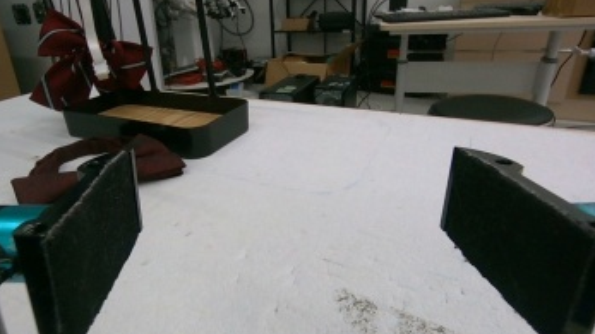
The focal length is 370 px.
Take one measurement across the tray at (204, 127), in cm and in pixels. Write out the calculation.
Real size ≈ 19.9 cm
Edge pixels: (63, 114), (246, 131)
Apparent size = √((246 - 63)² + (131 - 114)²) = 184 px
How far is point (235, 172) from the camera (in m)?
0.31
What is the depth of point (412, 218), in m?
0.23
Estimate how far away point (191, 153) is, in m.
0.33
